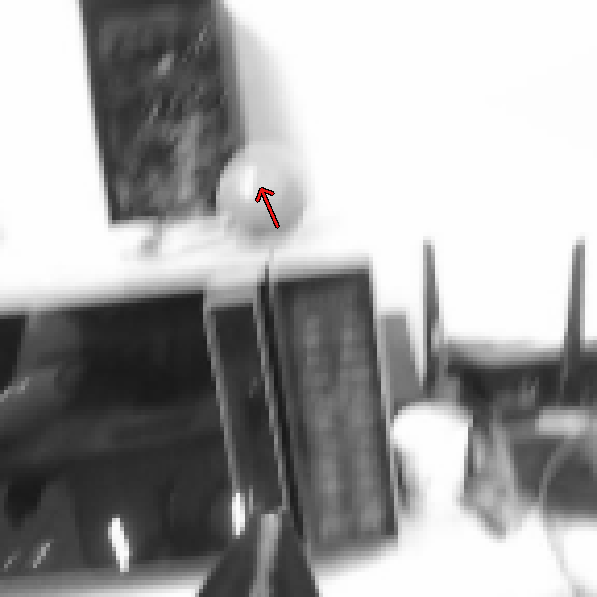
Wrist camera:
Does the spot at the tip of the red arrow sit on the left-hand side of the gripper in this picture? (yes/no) Yes
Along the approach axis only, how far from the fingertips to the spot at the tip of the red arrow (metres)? In the pointing direction, the distance still to close between the jaws and the spot at the tip of the red arrow is 0.393 metres.
